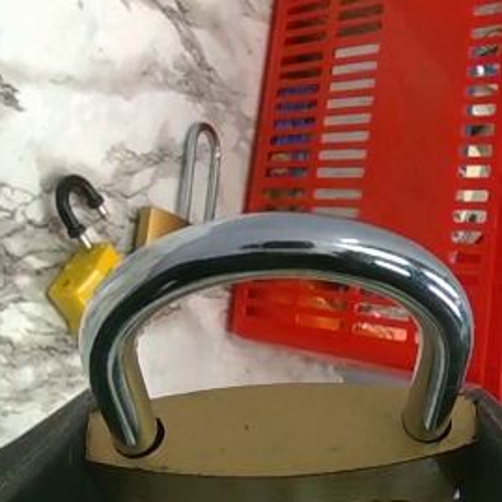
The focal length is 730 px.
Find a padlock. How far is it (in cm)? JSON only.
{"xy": [290, 474], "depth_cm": 11.2}
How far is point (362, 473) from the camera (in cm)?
11.5
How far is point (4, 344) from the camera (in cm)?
39.0
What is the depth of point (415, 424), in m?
0.121
